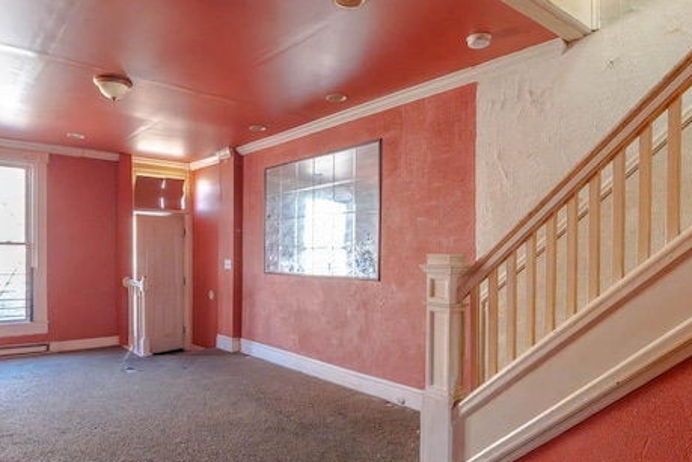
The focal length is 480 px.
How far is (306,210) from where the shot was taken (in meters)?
5.14

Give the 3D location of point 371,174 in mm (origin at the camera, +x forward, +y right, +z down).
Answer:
(4490, 222, -511)

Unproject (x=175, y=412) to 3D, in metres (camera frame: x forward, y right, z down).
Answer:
(3.67, -1.37, 1.46)

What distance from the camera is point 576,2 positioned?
308 centimetres

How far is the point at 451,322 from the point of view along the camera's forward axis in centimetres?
265

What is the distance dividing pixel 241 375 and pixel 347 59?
326 cm

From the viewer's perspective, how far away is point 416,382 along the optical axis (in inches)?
158

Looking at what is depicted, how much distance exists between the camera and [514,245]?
248 centimetres

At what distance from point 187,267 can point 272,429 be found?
12.7 ft

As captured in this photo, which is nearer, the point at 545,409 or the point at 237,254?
the point at 545,409

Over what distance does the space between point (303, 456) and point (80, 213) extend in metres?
4.92

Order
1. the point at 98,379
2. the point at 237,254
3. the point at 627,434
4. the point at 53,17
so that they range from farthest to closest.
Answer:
the point at 237,254
the point at 98,379
the point at 53,17
the point at 627,434

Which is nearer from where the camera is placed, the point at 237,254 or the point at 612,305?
the point at 612,305

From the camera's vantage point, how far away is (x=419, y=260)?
161 inches

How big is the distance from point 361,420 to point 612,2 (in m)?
3.23

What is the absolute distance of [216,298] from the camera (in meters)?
6.38

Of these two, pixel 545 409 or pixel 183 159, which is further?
pixel 183 159

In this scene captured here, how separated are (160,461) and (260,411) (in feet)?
3.57

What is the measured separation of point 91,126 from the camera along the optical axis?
16.5 feet

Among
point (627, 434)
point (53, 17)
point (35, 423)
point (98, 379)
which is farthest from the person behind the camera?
point (98, 379)

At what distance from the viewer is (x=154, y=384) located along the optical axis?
450cm

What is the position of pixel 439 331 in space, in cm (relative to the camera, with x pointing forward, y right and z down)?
(270, 51, 56)

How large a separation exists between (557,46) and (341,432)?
2971 millimetres
